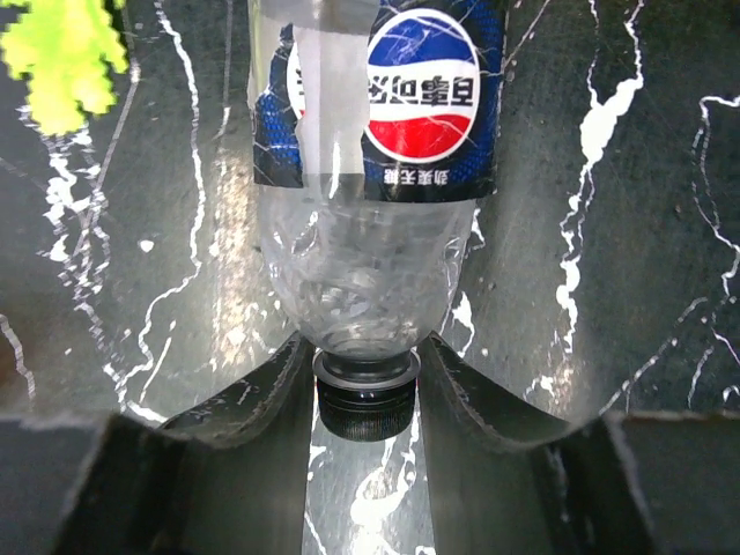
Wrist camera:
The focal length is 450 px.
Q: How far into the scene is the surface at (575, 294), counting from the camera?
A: ~6.6 inches.
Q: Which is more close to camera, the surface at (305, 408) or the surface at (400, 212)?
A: The surface at (400, 212).
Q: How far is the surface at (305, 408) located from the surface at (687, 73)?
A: ~6.1 inches.
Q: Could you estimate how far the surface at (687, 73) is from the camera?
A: ~5.6 inches.
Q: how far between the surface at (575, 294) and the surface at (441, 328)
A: ~2.0 inches.
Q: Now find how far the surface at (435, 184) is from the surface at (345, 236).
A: ~0.9 inches.
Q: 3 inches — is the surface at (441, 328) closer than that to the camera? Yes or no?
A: No.
